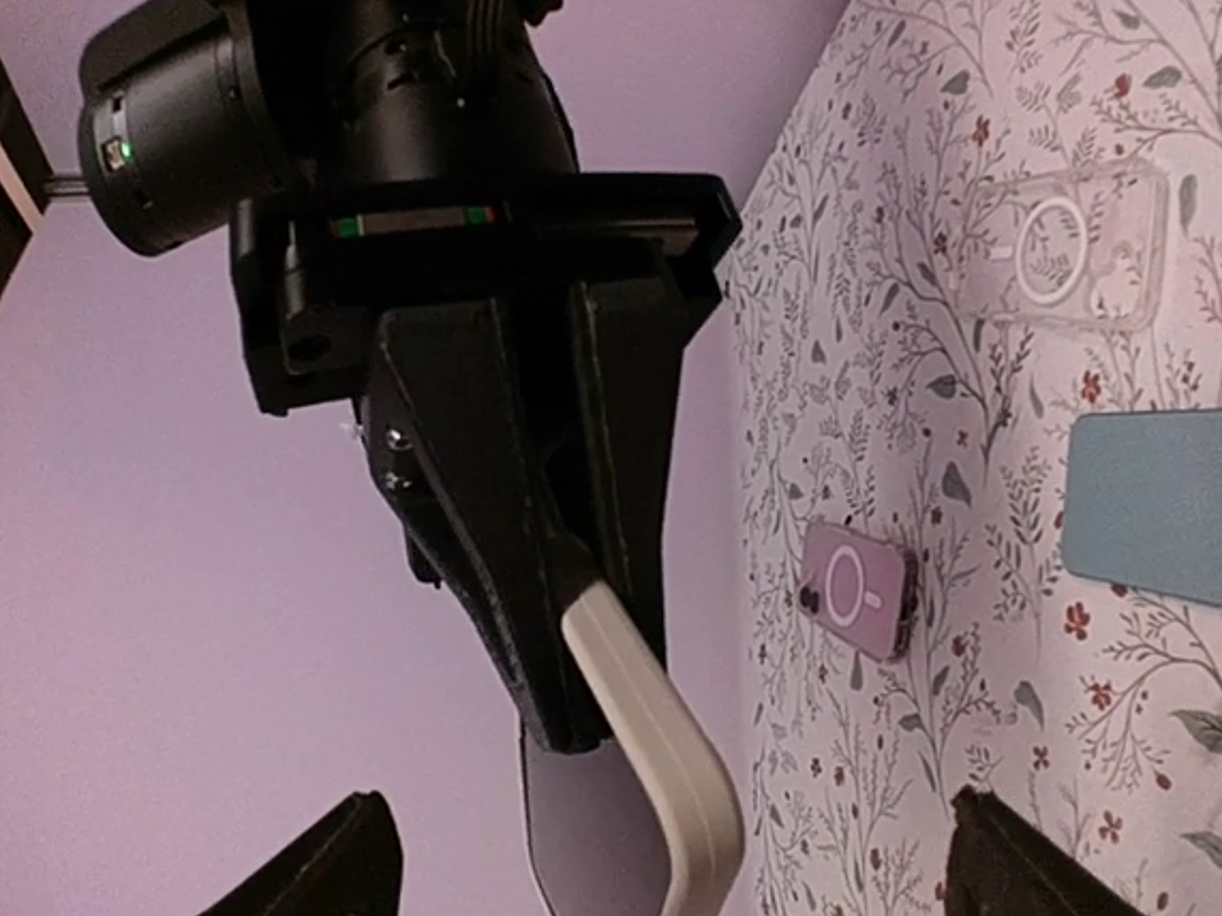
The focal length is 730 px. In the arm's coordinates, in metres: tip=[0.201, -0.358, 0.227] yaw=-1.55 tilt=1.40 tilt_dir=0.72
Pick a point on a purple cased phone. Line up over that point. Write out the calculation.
Purple cased phone: pixel (857, 583)
Spot straight below the gripper: (689, 840)
Gap right in the picture ≈ -0.314 m, ignoring height (the point only appears right of the landing spot because of the viewpoint)
Gap up in the picture ≈ 0.130 m
Picture right, in the arm's axes = (cos(yaw), sin(yaw)) = (cos(-1.55), sin(-1.55)) = (0.021, -1.000)
Picture up, in the arm's axes = (-sin(yaw), cos(yaw)) = (1.000, 0.021)
Move = gap right × picture right + gap up × picture up = -0.314 × (0.021, -1.000) + 0.130 × (1.000, 0.021) = (0.123, 0.317) m
Target = tip + move = (0.201, -0.358) + (0.123, 0.317) = (0.324, -0.041) m
Length of the move = √(0.123² + 0.317²) = 0.340 m
Lined up already (within 0.02 m)? 0.340 ≥ 0.02, so no
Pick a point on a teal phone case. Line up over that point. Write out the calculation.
Teal phone case: pixel (1180, 508)
Spot straight below the gripper: (689, 840)
Gap right in the picture ≈ -0.057 m, ignoring height (the point only appears right of the landing spot because of the viewpoint)
Gap up in the picture ≈ 0.088 m
Picture right, in the arm's axes = (cos(yaw), sin(yaw)) = (cos(-1.55), sin(-1.55)) = (0.021, -1.000)
Picture up, in the arm's axes = (-sin(yaw), cos(yaw)) = (1.000, 0.021)
Move = gap right × picture right + gap up × picture up = -0.057 × (0.021, -1.000) + 0.088 × (1.000, 0.021) = (0.087, 0.059) m
Target = tip + move = (0.201, -0.358) + (0.087, 0.059) = (0.288, -0.299) m
Length of the move = √(0.087² + 0.059²) = 0.105 m
Lined up already (within 0.02 m)? 0.105 ≥ 0.02, so no
